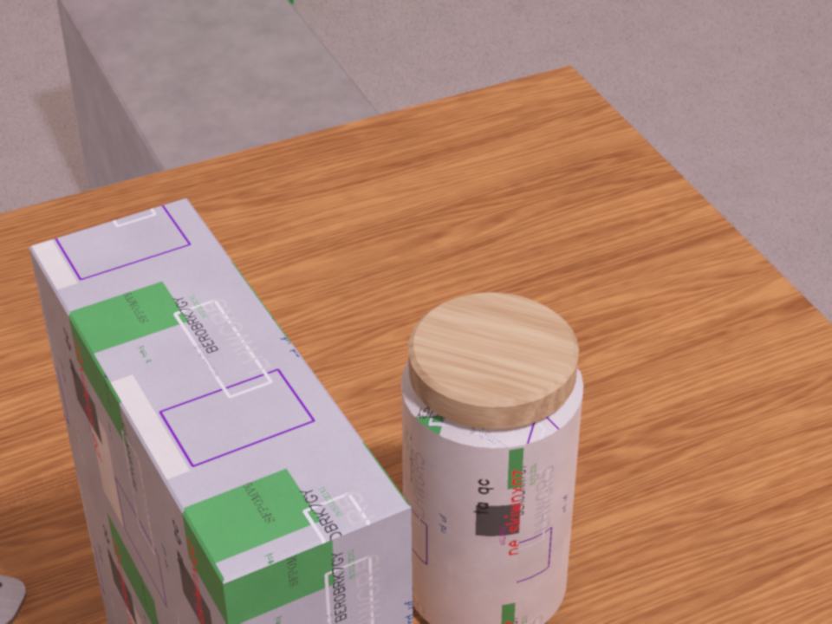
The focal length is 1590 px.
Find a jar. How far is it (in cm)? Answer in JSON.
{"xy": [490, 458], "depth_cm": 58.3}
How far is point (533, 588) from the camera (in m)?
0.639
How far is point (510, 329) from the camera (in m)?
0.599
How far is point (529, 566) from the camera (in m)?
0.628
